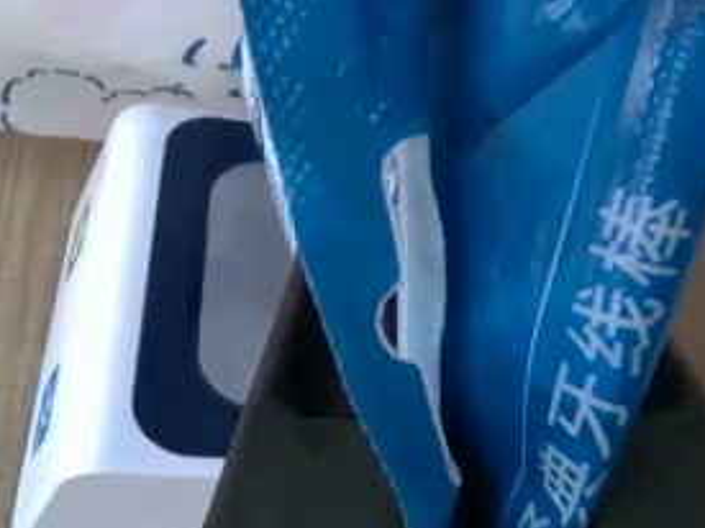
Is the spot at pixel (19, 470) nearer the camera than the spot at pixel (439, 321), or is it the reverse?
the spot at pixel (439, 321)

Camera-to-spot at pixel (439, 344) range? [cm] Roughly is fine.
7 cm

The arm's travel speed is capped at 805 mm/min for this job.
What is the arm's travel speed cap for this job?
805 mm/min

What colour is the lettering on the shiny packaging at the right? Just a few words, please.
White or pale

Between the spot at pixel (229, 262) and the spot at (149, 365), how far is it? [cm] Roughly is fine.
3 cm

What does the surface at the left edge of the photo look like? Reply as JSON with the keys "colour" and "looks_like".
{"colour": "light brown", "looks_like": "wood"}

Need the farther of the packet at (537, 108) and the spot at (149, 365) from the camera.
the spot at (149, 365)

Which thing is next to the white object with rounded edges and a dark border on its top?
A shiny blue packet is to the right of the white object.

